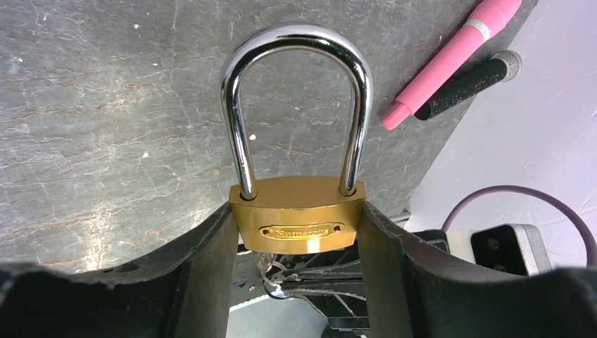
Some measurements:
(1) Considering the gripper fingers open to 10 cm, is the brass lock too wide to fit between them? Reply YES or NO.
Solution: NO
(2) What should the robot do to move the brass lock at column 297, row 218 to where the steel shackle at column 312, row 38 is? Give the distances along the camera's left/right, up/down and forward/back.
Solution: right by 0.5 cm, up by 5.9 cm, back by 3.9 cm
